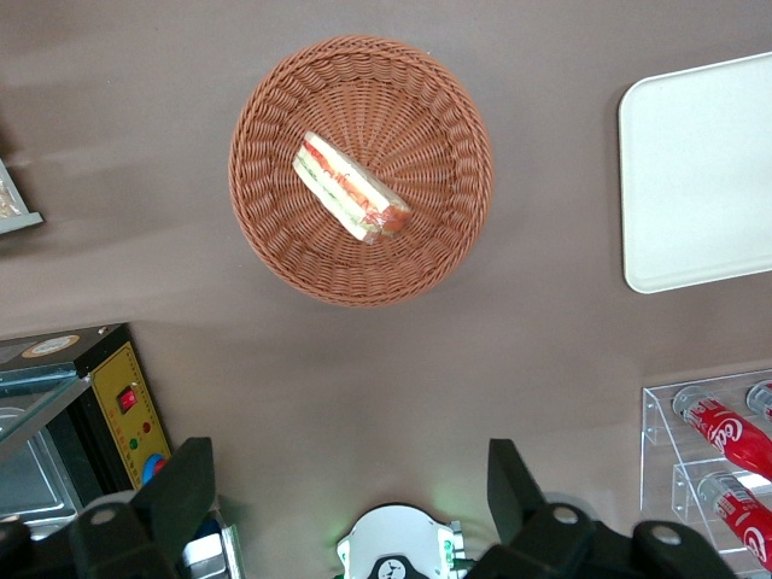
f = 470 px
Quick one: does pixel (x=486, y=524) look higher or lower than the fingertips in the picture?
In the picture, pixel (x=486, y=524) appears lower than the fingertips.
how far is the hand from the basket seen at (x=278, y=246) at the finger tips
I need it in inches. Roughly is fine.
17 inches.
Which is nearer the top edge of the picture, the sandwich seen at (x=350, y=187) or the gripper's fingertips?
The sandwich seen at (x=350, y=187) is closer to the top edge than the gripper's fingertips.
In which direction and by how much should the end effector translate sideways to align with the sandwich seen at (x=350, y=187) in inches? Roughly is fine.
Left: 1 inch.
